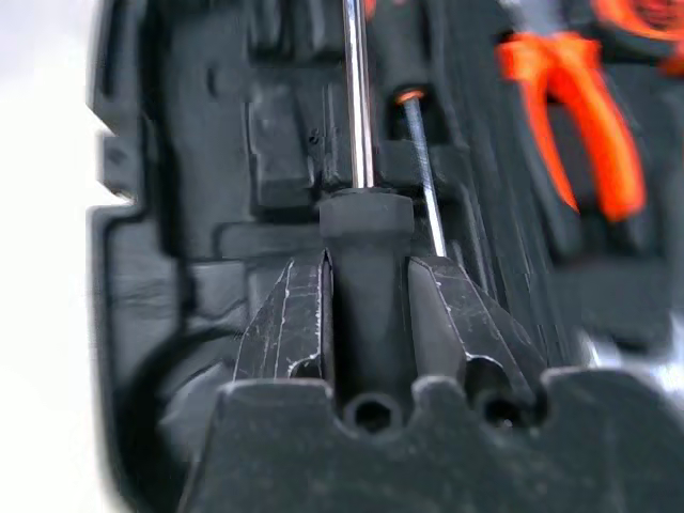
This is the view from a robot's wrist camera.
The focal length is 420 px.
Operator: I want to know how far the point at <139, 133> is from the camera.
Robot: Estimated at 14.7 centimeters.
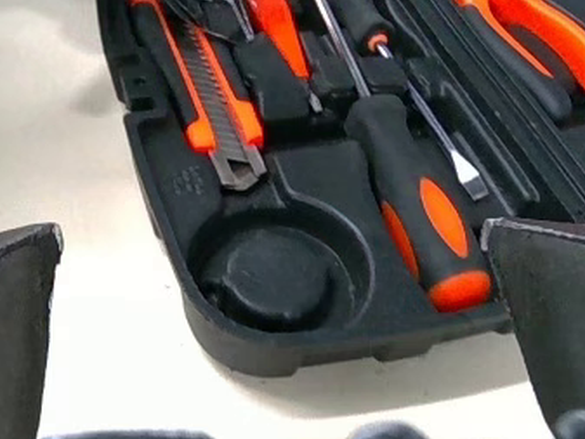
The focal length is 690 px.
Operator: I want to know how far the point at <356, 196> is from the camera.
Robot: Estimated at 23.6 centimeters.
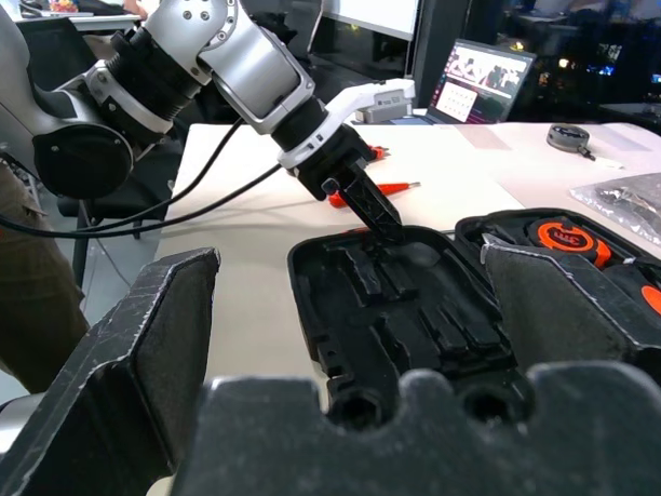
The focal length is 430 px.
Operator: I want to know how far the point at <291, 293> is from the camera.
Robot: Estimated at 32.4 centimeters.
